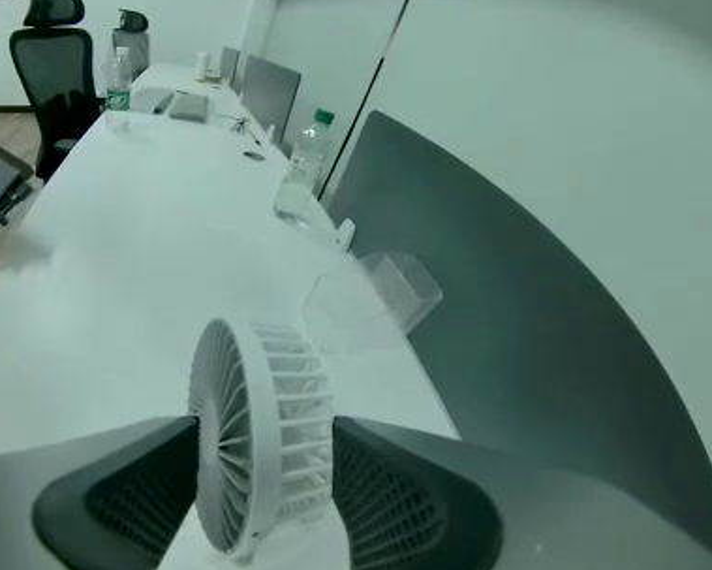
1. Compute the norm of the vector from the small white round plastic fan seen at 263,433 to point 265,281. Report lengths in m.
0.325
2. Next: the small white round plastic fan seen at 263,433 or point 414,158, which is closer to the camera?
small white round plastic fan seen at 263,433
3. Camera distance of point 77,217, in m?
0.293
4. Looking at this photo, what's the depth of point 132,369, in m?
0.217
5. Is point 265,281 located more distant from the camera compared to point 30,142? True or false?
false
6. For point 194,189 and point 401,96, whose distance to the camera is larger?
point 401,96
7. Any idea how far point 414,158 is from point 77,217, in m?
0.540
